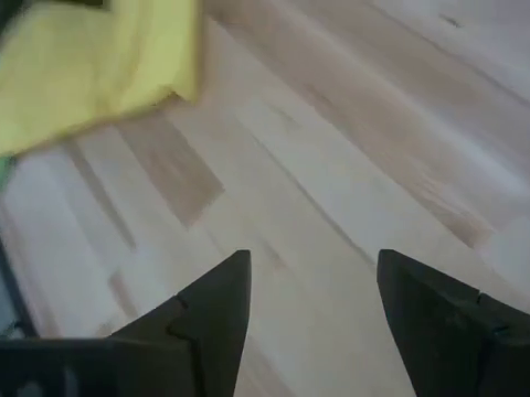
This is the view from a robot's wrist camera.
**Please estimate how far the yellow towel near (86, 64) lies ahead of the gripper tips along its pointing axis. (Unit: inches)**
Approximately 10.8 in.

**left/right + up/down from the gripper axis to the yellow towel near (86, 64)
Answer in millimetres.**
Left: 199 mm; up: 58 mm.

